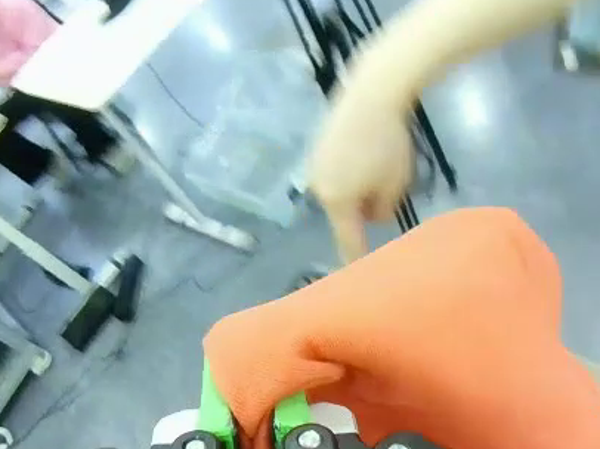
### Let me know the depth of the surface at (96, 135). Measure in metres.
Roughly 2.57 metres from the viewpoint.

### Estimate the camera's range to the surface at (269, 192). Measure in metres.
It's about 2.14 metres away.

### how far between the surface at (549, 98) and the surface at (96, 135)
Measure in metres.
Straight line: 2.09 metres.

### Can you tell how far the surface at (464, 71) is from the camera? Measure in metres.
That's 2.12 metres.

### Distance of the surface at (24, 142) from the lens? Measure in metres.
About 2.45 metres.

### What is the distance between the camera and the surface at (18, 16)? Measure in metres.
It's roughly 1.90 metres from the lens.

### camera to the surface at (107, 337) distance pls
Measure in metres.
Maybe 2.04 metres.

